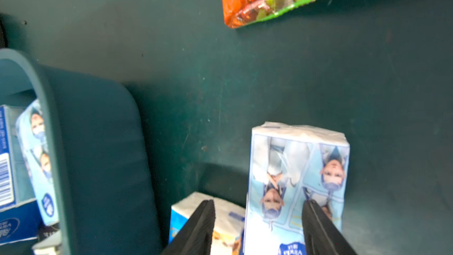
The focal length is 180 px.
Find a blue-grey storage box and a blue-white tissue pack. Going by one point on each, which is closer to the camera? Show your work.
Blue-grey storage box: pixel (111, 241), depth ≈ 11.2 cm
Blue-white tissue pack: pixel (298, 168), depth ≈ 9.1 cm
Depths: 9.1 < 11.2
Closer to the camera: blue-white tissue pack
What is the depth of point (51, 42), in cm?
20.7
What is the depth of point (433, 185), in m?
0.10
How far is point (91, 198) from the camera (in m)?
0.11
